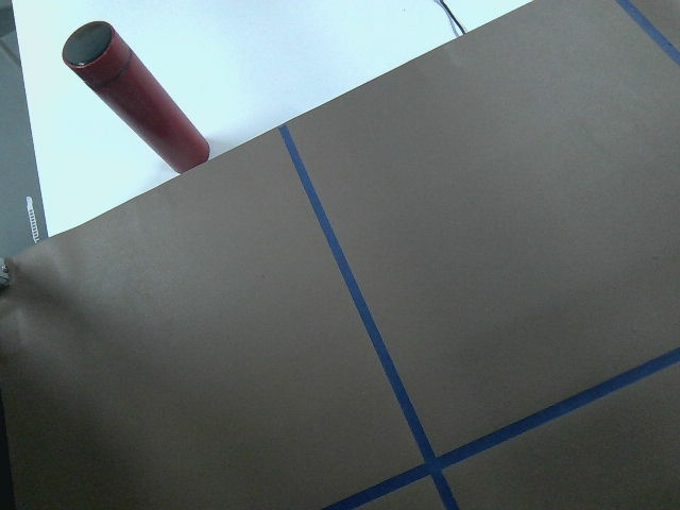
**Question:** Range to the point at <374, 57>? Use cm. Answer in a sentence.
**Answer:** The point at <374, 57> sits about 71.9 cm away.

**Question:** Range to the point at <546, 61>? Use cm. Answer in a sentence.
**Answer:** The point at <546, 61> sits about 53.6 cm away.

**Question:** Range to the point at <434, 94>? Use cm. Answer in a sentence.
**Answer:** The point at <434, 94> sits about 55.3 cm away.

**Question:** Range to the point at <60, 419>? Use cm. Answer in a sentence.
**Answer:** The point at <60, 419> sits about 51.0 cm away.

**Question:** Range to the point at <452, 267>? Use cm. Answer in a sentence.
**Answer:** The point at <452, 267> sits about 47.8 cm away.

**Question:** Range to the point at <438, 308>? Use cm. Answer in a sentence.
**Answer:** The point at <438, 308> sits about 46.6 cm away.

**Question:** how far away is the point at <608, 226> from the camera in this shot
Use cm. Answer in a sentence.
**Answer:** The depth is 45.9 cm.

